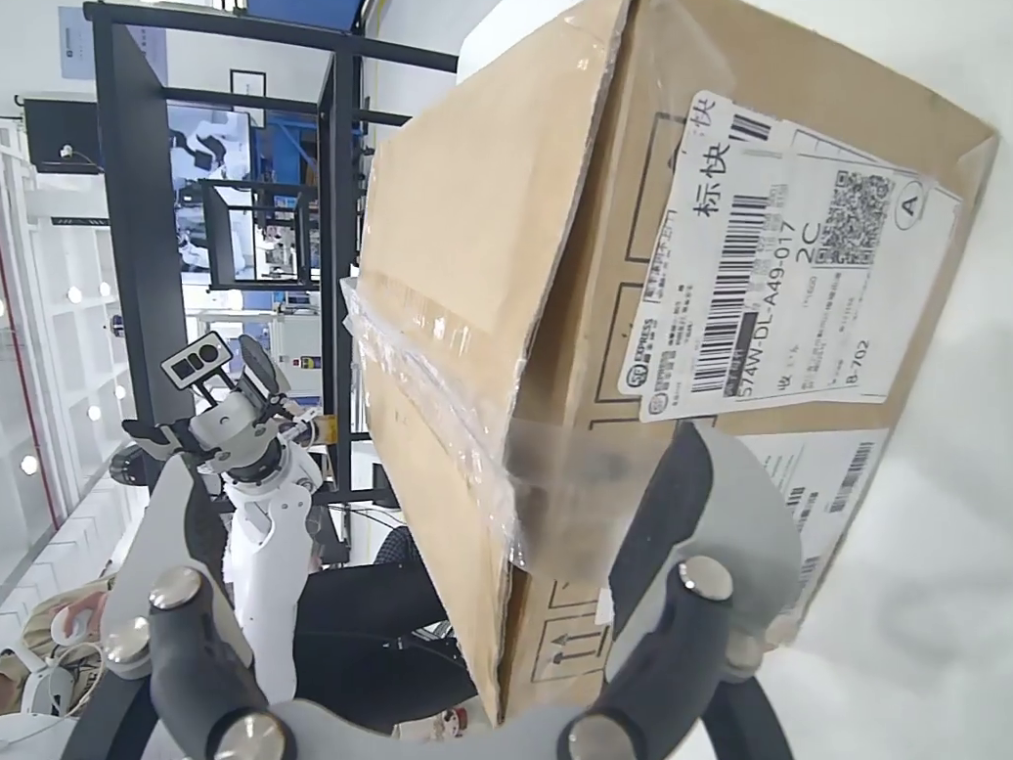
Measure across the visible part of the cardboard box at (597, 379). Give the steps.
Physical size ≈ 22.6 cm
Edges: (473, 671), (755, 9)
Size in pixels = √((755 - 473)² + (671 - 9)²) = 720 px
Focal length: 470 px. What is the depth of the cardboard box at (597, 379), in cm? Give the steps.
Depth = focal length × physical size / size in pixels = 470 × 22.6 / 720 = 14.8 cm
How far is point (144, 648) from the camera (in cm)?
7.2
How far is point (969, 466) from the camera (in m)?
0.163
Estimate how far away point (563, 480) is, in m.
0.143
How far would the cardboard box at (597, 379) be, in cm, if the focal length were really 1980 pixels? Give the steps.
Depth = focal length × physical size / size in pixels = 1980 × 22.6 / 720 = 62.1 cm
